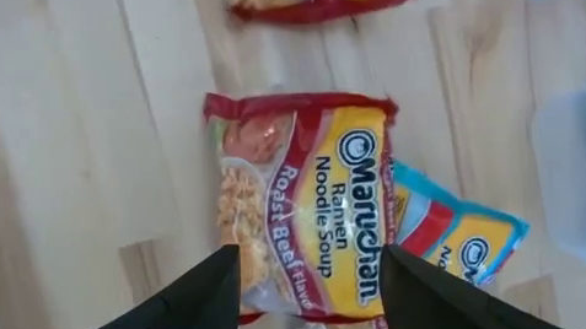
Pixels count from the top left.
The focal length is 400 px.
Could the gripper sweep through the whole left half of the photo and hit the blue-and-yellow packet at pixel x=467, y=237?
Answer: no
As a shutter curtain closes across the frame starting from the right, which is hidden last, the red-and-yellow Roast Beef Flavor packet at pixel x=300, y=211 or the blue-and-yellow packet at pixel x=467, y=237?
Answer: the red-and-yellow Roast Beef Flavor packet
